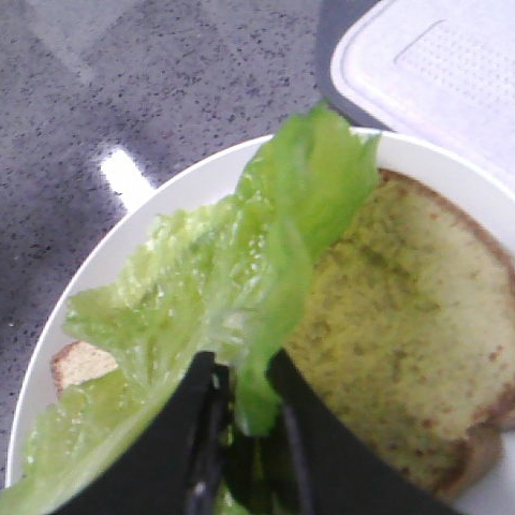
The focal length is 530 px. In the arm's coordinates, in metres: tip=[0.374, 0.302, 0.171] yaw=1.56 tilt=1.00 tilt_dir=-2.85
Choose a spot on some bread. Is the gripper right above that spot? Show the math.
Bread: at (422, 340)
Where the gripper would land: (245, 390)
Error right in the picture ~ 0.036 m
Error up in the picture ~ 0.017 m
Picture right, in the arm's axes = (cos(yaw), sin(yaw)) = (cos(1.56), sin(1.56)) = (0.011, 1.000)
Picture up, in the arm's axes = (-sin(yaw), cos(yaw)) = (-1.000, 0.011)
Move = error right * picture right + error up * picture up = 0.036 * (0.011, 1.000) + 0.017 * (-1.000, 0.011) = (-0.017, 0.036) m
Target = tip + move = (0.374, 0.302) + (-0.017, 0.036) = (0.357, 0.338) m
Distance to move = sqrt((-0.017)**2 + 0.036**2) = 0.040 m
Lined up (within 0.02 m)? 0.040 >= 0.02, so no
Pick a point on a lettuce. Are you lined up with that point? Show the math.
Lettuce: at (219, 278)
Where the gripper would land: (245, 390)
Error right in the picture ~ -0.003 m
Error up in the picture ~ 0.026 m
Picture right, in the arm's axes = (cos(yaw), sin(yaw)) = (cos(1.56), sin(1.56)) = (0.011, 1.000)
Picture up, in the arm's axes = (-sin(yaw), cos(yaw)) = (-1.000, 0.011)
Move = error right * picture right + error up * picture up = -0.003 * (0.011, 1.000) + 0.026 * (-1.000, 0.011) = (-0.026, -0.003) m
Target = tip + move = (0.374, 0.302) + (-0.026, -0.003) = (0.348, 0.299) m
Distance to move = sqrt((-0.026)**2 + (-0.003)**2) = 0.026 m
Lined up (within 0.02 m)? 0.026 >= 0.02, so no
